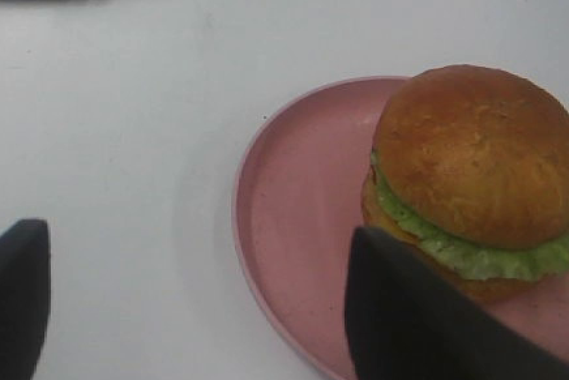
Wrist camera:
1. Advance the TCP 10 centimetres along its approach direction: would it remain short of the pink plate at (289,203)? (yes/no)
yes
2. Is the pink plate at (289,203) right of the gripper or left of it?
right
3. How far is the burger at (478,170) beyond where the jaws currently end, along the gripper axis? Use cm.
17
